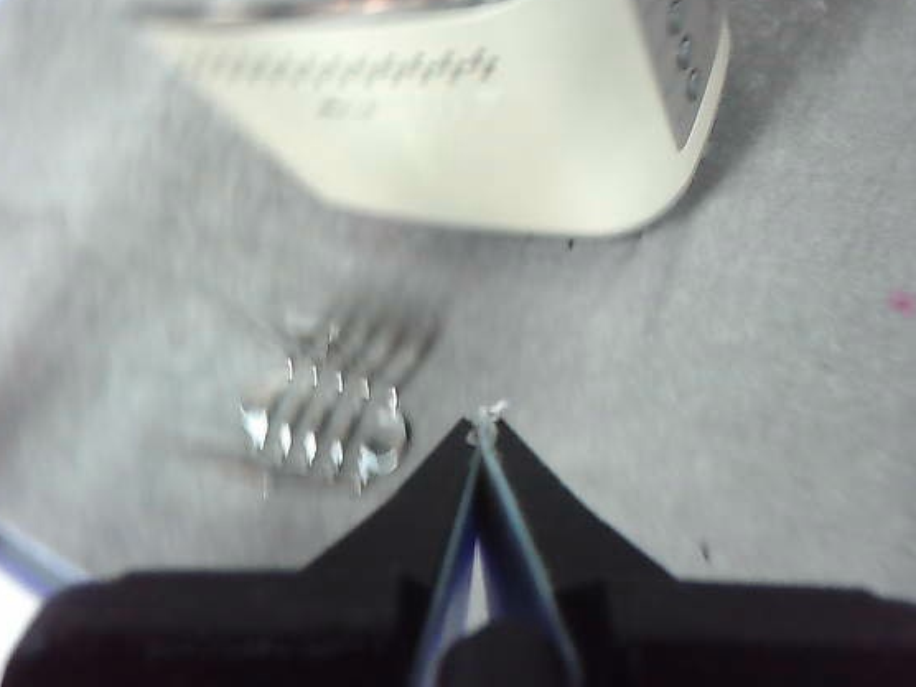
### Measured only along the gripper's pointing direction, how far away from the fingertips is the rack at (328,407)? Reply in plain English.
The fingertips would come level with the rack at (328,407) after a forward move of 25 centimetres.

### Teleop check — nudging the hand 30 centimetres forward, would it still be short of the toaster at (500,127)? Return a boolean.
False

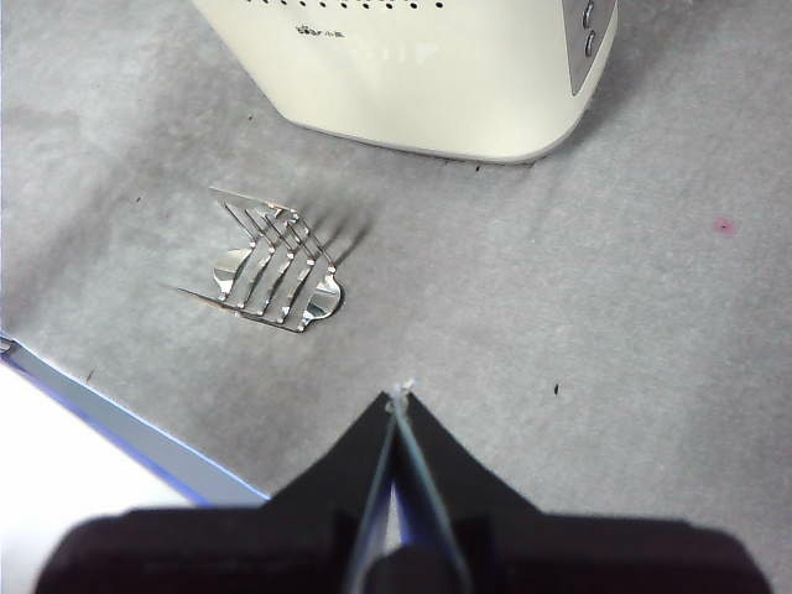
### Measured only along the gripper's pointing direction, how far away from the fingertips is the rack at (275,260)? Reply in plain English.
The fingertips would come level with the rack at (275,260) after a forward move of 28 centimetres.

